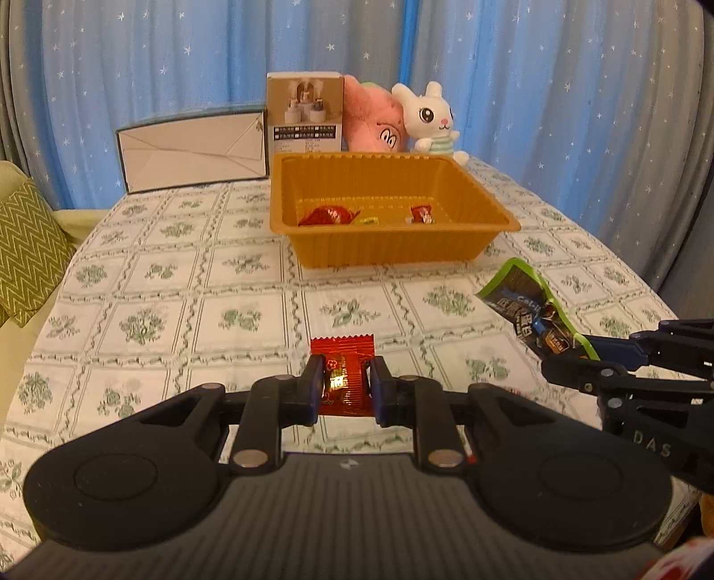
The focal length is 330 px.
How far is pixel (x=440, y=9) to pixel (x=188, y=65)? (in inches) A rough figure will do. 26 in
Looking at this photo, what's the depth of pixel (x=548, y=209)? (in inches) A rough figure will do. 21 in
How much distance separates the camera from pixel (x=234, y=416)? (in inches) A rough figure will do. 3 in
